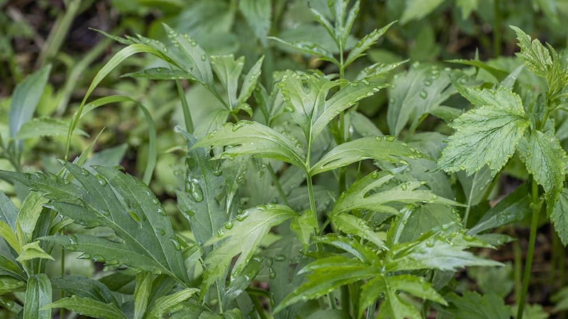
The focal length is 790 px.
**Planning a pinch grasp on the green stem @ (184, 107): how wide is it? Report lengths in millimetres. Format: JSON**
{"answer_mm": 6}

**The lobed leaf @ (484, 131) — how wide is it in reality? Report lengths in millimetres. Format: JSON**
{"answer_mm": 60}

